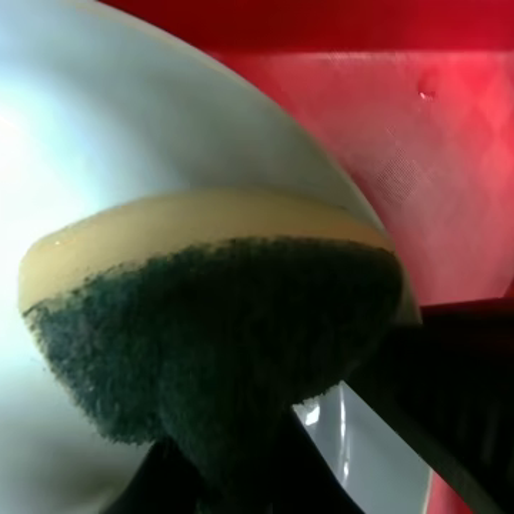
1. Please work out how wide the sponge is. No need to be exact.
50mm
